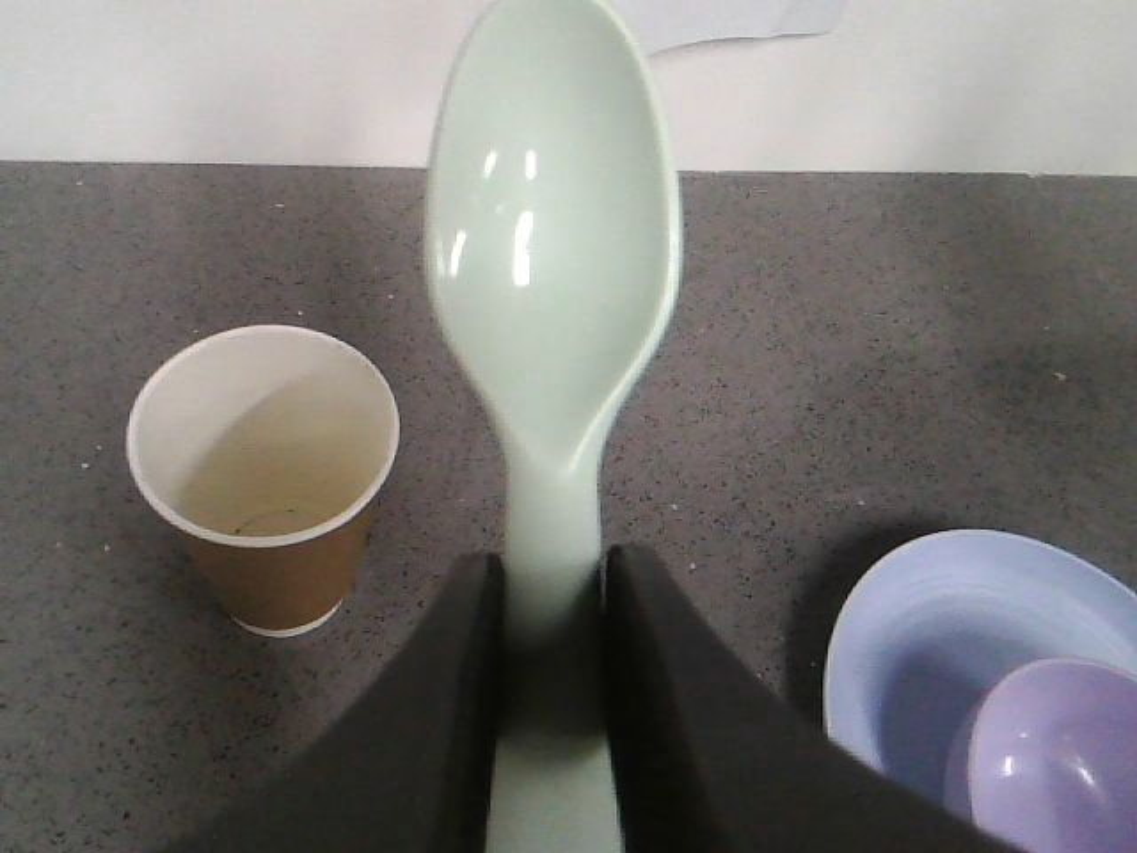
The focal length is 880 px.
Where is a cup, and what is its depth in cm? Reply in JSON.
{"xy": [262, 434], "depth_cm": 36.4}
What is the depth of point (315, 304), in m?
0.50
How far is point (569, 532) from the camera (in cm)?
11.4
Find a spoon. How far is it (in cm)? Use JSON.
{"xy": [555, 230], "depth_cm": 13.2}
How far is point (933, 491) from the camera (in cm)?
50.5
